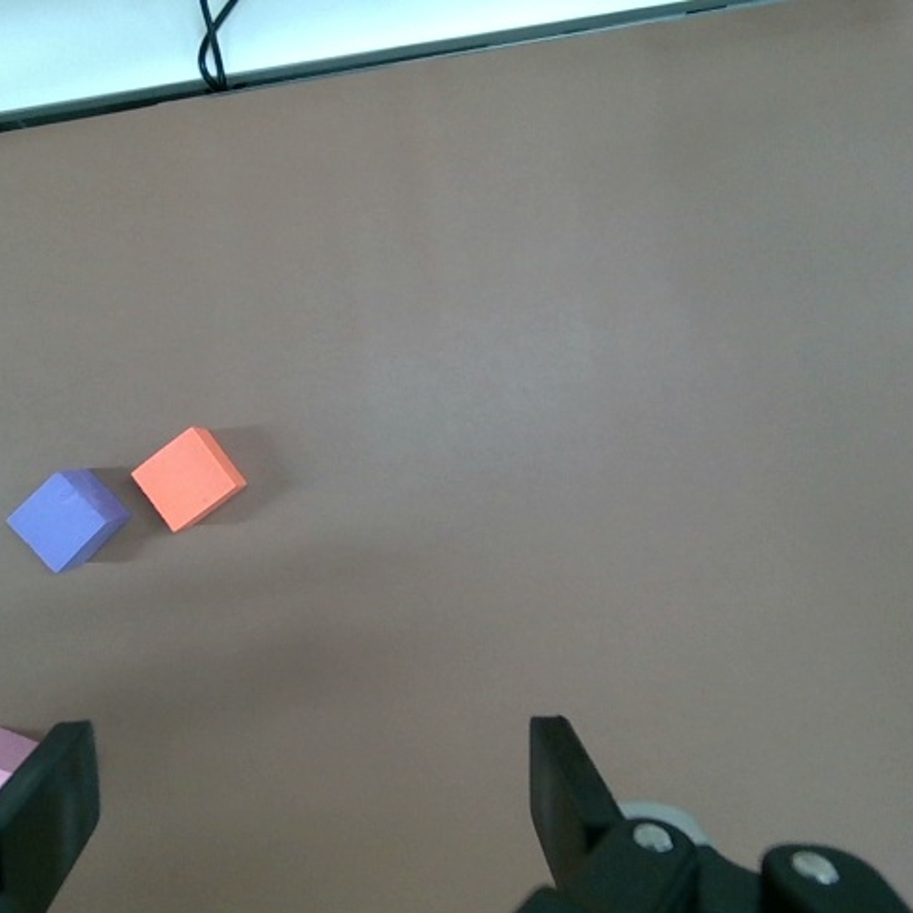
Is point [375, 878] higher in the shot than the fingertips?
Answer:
no
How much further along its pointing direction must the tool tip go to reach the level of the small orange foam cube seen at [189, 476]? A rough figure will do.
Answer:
about 42 cm
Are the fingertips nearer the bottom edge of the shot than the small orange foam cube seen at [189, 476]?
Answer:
yes
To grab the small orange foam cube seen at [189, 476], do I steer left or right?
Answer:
left
